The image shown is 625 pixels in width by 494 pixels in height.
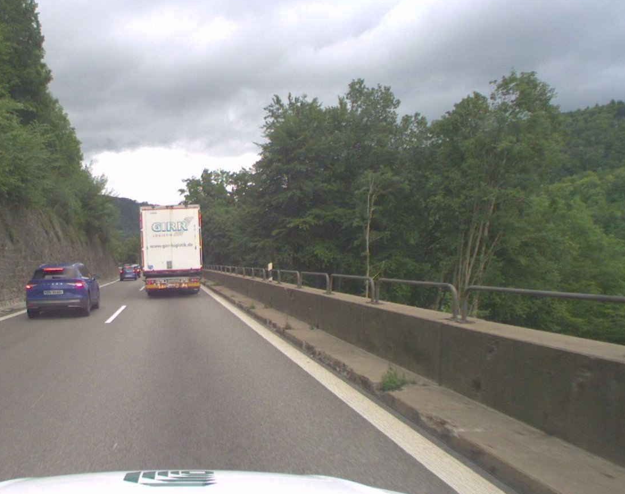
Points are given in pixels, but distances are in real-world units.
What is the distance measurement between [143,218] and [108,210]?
3026 cm

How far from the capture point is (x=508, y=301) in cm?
5301

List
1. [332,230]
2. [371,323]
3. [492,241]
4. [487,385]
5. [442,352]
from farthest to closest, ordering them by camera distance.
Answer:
[332,230] → [492,241] → [371,323] → [442,352] → [487,385]

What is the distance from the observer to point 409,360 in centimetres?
741

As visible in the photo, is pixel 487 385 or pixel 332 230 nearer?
pixel 487 385

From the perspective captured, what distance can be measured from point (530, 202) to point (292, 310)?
42931 millimetres

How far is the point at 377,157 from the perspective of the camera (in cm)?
5568

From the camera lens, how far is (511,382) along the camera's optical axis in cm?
543

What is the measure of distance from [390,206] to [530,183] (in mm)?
11528

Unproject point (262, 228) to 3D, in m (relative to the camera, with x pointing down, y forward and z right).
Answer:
(-1.87, 57.94, -5.50)

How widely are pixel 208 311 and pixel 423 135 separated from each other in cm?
4181

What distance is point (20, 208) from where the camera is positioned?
25292 millimetres

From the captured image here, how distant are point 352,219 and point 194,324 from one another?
1654 inches

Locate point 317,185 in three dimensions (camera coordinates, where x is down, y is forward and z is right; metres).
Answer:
(-6.08, 57.42, -0.10)

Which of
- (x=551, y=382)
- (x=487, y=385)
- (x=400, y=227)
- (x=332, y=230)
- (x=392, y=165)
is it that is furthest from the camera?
(x=332, y=230)

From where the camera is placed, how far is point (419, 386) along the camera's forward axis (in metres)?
6.58

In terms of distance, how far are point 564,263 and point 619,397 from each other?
205 feet

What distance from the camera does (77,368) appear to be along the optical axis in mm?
7457

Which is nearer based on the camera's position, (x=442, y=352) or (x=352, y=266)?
(x=442, y=352)

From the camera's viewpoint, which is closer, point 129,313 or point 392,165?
point 129,313

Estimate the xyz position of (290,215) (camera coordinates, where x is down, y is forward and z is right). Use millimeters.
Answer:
(-3426, 62931, -2865)

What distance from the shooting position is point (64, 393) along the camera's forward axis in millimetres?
6017

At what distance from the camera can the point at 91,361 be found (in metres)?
7.95
